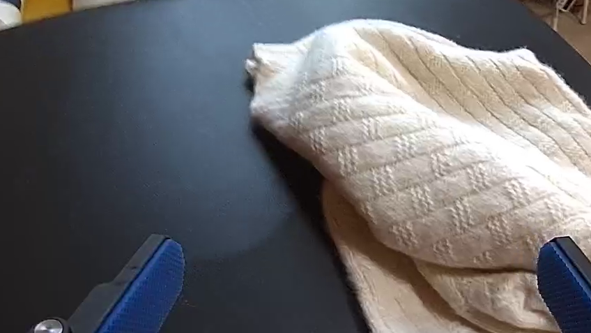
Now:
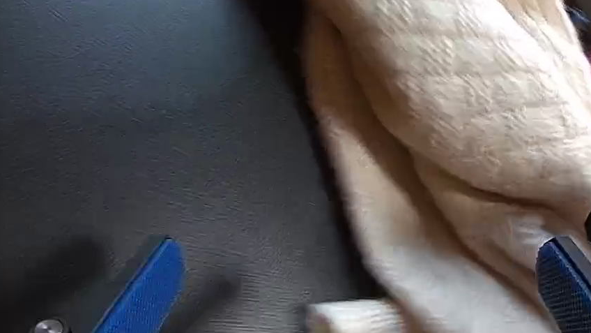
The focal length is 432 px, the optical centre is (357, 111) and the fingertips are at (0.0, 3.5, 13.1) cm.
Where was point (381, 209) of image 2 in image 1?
[384, 296]
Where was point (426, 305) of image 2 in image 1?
out of view
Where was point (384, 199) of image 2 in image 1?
[387, 289]
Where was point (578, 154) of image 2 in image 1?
[531, 220]
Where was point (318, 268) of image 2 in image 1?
out of view
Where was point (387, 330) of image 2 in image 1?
out of view
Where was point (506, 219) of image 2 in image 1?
[483, 287]
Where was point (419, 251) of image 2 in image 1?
[417, 323]
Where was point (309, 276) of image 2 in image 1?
out of view
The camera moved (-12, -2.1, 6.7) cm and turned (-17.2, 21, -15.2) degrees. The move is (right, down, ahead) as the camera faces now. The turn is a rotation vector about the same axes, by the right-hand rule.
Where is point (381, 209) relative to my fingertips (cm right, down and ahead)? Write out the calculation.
In image 1: (384, 296)
Lens distortion: large, but it mostly cancels out here
Without the rotation = (384, 296) rotated by (17.2, -21, 15.2) degrees = (194, 142)
Shift in x = 194 − 381 = -187 px
Pixels from centre = 194 − 357 = -163 px
Depth = (focal length × move right − pixels from centre × move ahead) / shift = (432 × (-12) − (-163) × 6.7) / (-187) = (-5184 − (-1092.1)) / (-187) = -4091.9 / (-187) = 21.9 cm
Right of the camera = (x − centre x) × depth / focal length = (381 − 357) × 21.9 / 432 = 1.2 cm
Down from the camera = (y − centre y) × depth / focal length = (209 − 111) × 21.9 / 432 = 5.0 cm
Offset = (right, down, depth) − fingertips = (1.2, 5.0, 21.9) − (0.0, 3.5, 13.1) = (1.2, 1.5, 8.8) cm
Between the fingers? no
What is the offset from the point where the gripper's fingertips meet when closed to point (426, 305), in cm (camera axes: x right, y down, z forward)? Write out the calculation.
In image 1: out of view, so can't triangulate
Depth by eye ≈ 19.3 cm
Right of the camera ≈ 3.3 cm
Down from the camera ≈ 9.4 cm
Offset = (right, down, depth) − fingertips = (3.3, 9.4, 19.3) − (0.0, 3.5, 13.1) = (3.3, 5.9, 6.2) cm
Between the fingers? no
